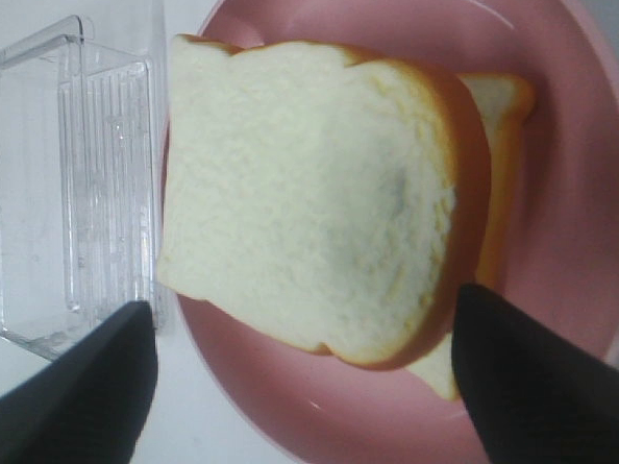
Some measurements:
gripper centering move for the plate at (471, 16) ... right by 2.4 inches / up by 2.6 inches
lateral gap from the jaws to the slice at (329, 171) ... right by 0.4 inches
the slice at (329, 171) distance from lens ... 6.2 inches
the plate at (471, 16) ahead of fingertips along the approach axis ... 3.2 inches
